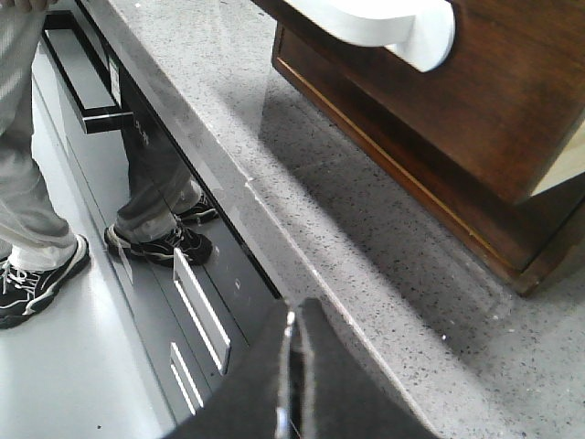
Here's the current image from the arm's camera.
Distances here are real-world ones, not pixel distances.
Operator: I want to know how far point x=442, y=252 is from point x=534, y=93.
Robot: 17.3cm
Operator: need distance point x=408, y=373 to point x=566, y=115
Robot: 15.3cm
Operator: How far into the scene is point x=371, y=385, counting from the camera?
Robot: 7.4cm
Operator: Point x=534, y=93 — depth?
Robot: 16.7cm
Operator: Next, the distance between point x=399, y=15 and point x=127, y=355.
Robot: 112.7cm
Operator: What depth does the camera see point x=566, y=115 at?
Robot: 16.0cm
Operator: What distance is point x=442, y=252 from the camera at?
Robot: 32.2cm
